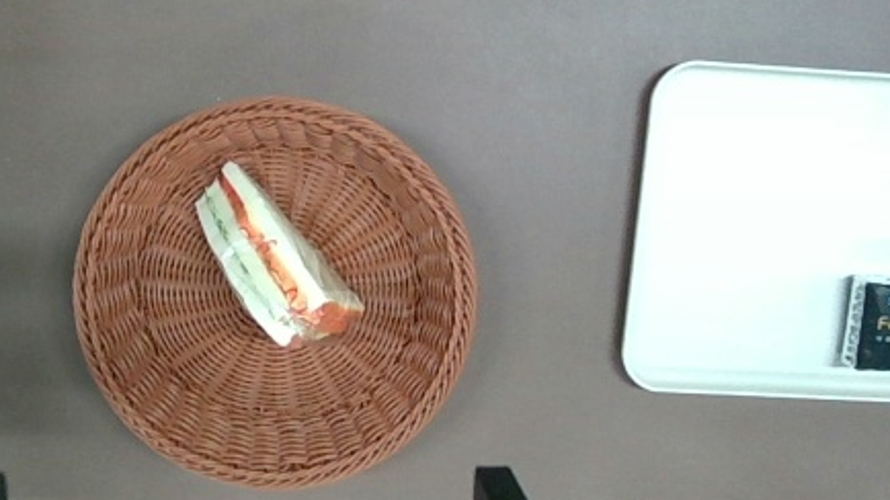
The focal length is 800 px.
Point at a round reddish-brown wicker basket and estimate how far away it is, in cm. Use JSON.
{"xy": [124, 326], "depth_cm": 60.5}
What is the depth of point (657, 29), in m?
0.611
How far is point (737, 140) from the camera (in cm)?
62.3
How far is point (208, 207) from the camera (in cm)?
58.1
